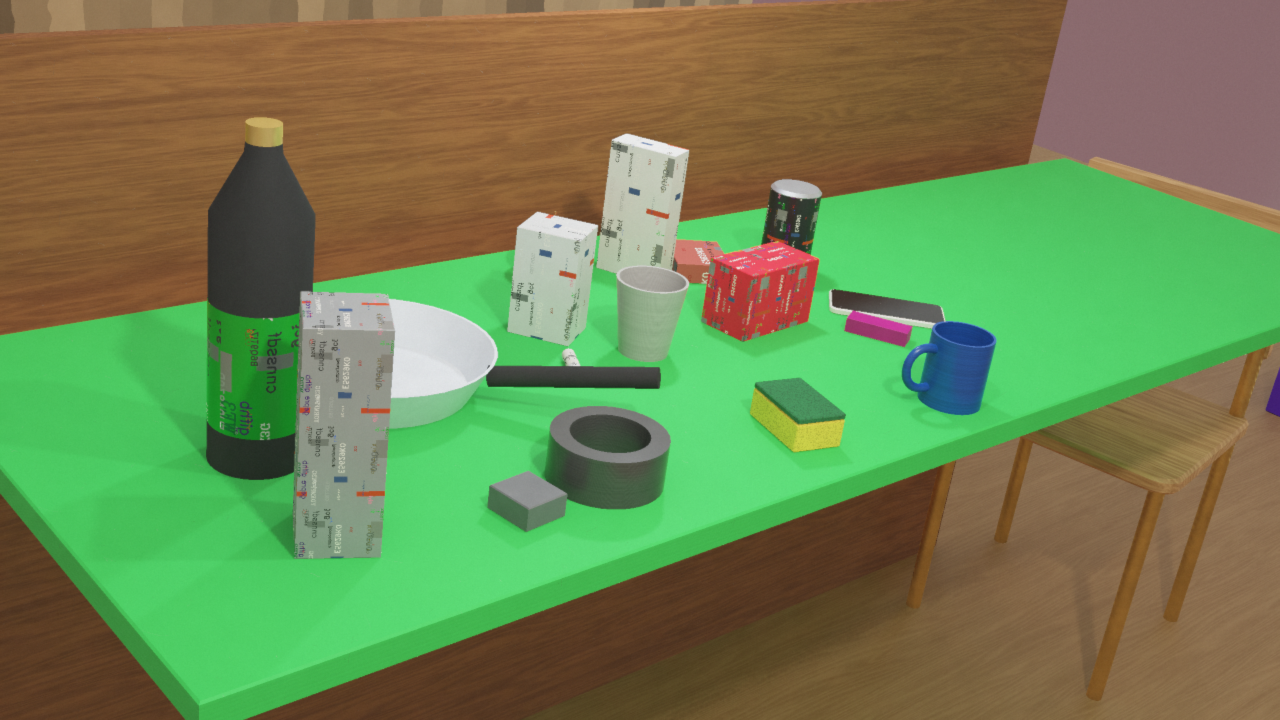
> Not the pixel distance, the real one: how far is the box near (641, 204) from the sponge near (797, 414)?
A: 0.83m
B: 0.46m
B
> Not the pixel distance, the real one: how far is the mug near (952, 367) from the point at (1096, 214)?
A: 0.93m
B: 1.52m
A
> Not the pixel distance, the real one: how far is the point at (456, 357) from the point at (425, 357)?
A: 0.03m
B: 0.16m
C: 0.02m
D: 0.07m
A
> Not the pixel distance, the real one: how far is the point at (530, 524) from the point at (989, 307)?
A: 0.46m
B: 0.88m
B
> Not the pixel distance, the real one: how far is the point at (939, 539) from the point at (850, 296)?
A: 3.11m
B: 0.93m
C: 2.08m
D: 1.39m
D
